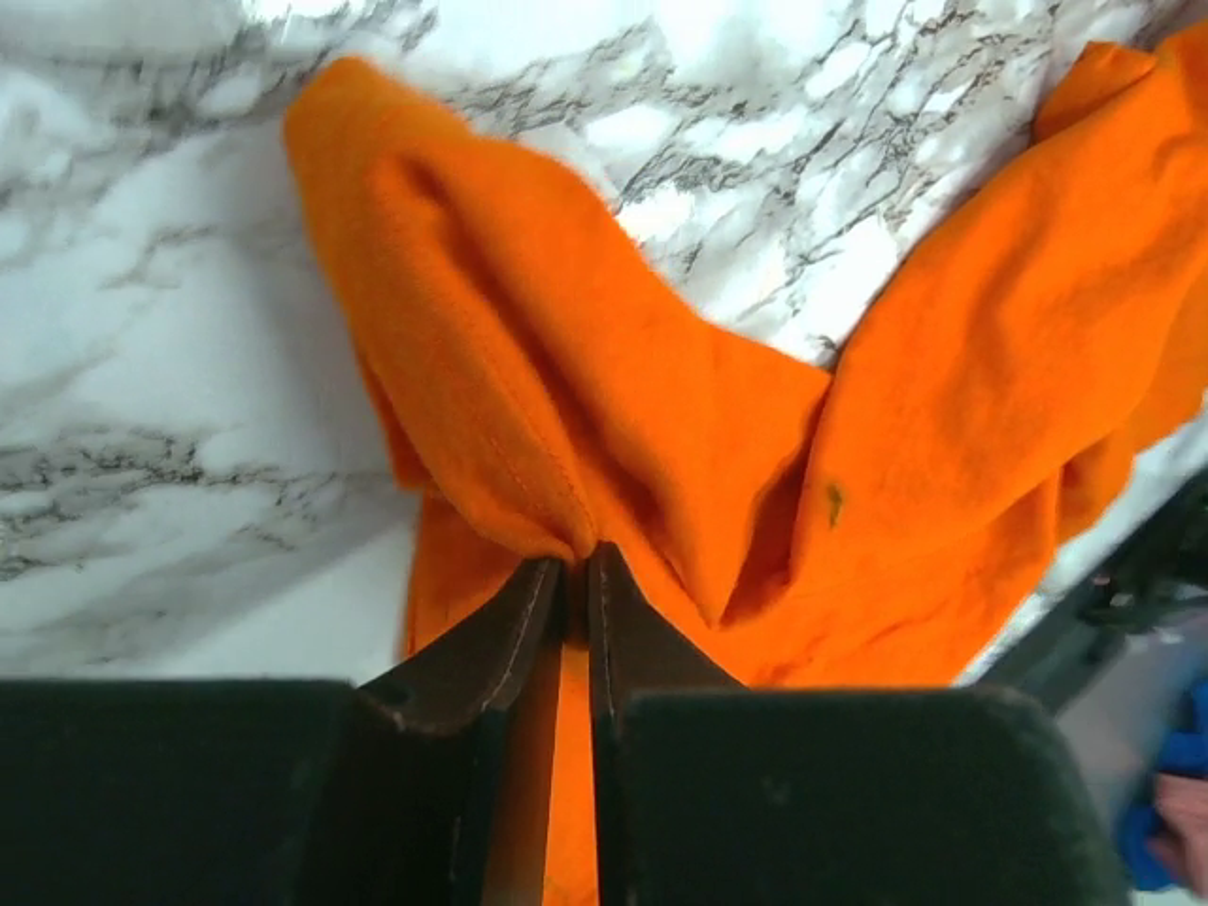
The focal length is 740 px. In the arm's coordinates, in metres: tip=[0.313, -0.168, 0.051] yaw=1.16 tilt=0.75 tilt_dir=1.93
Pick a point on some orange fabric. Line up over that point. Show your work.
Orange fabric: at (623, 414)
Going straight down, the gripper lands at: (501, 496)
Gap right in the image ≈ 0.013 m
Gap up in the image ≈ 0.027 m
Image right, in the arm's axes = (cos(yaw), sin(yaw)) = (cos(1.16), sin(1.16)) = (0.399, 0.917)
Image up, in the arm's axes = (-sin(yaw), cos(yaw)) = (-0.917, 0.399)
Move = gap right × image right + gap up × image up = 0.013 × (0.399, 0.917) + 0.027 × (-0.917, 0.399) = (-0.020, 0.023) m
Goal = tip + move = (0.313, -0.168) + (-0.020, 0.023) = (0.293, -0.145) m
Distance to move = √((-0.020)² + 0.023²) = 0.030 m
Lined up already (within 0.02 m)? 0.030 ≥ 0.02, so no
